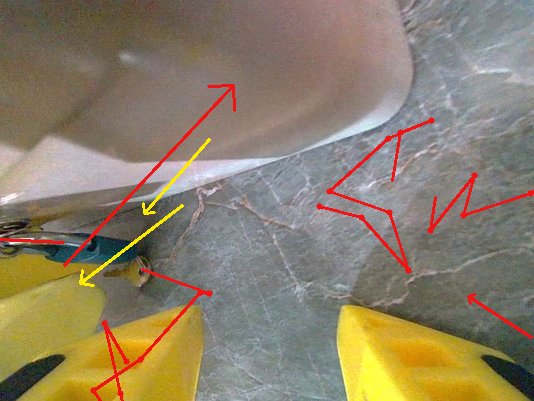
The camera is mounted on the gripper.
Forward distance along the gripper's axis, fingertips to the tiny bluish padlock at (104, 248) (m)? 0.050 m
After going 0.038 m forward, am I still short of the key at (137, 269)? Yep
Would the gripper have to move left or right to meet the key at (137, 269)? Left
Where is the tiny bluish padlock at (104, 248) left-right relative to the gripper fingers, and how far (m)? 0.073 m to the left
